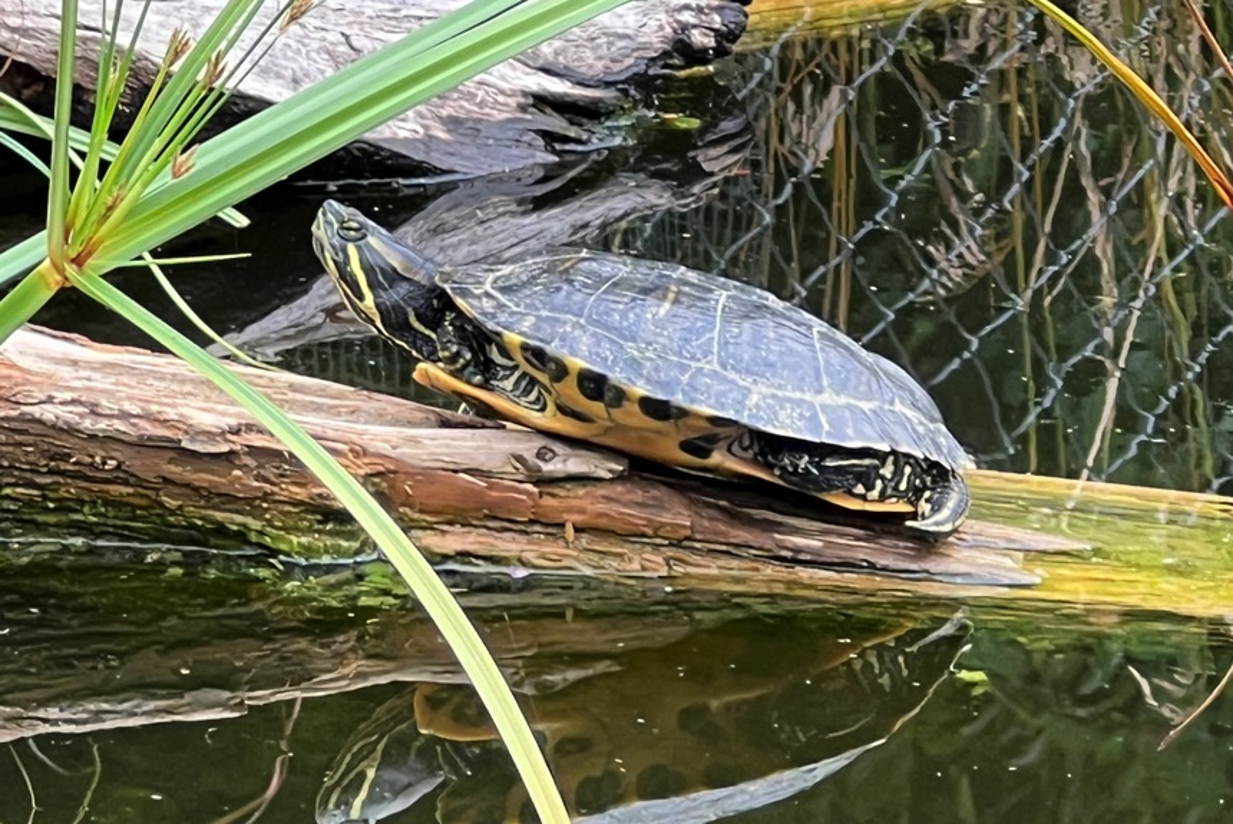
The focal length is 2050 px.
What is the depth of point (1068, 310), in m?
1.04
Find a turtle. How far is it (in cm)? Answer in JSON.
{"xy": [657, 367], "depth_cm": 76.8}
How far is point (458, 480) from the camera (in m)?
0.79
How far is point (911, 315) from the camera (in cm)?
103.5
